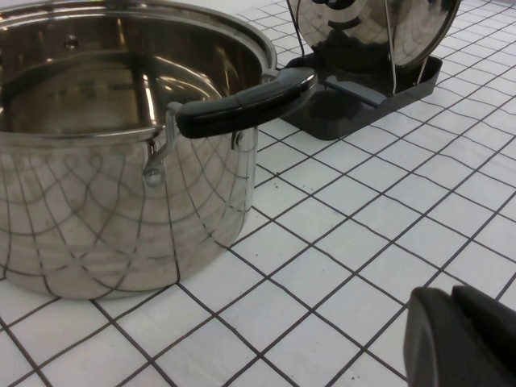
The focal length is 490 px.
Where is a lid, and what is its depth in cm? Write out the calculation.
Location: (371, 28)
Endpoints: (303, 36), (443, 36)
Apparent size = 443 - 303 = 140 px
Actual size ~ 15.0 cm
Distance = focal length * actual size / apparent size = 490 * 15.0 / 140 = 52.5 cm
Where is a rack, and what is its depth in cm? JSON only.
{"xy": [363, 97], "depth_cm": 54.5}
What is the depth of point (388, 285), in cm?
36.1
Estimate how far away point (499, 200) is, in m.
0.461
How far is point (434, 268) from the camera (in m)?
0.380
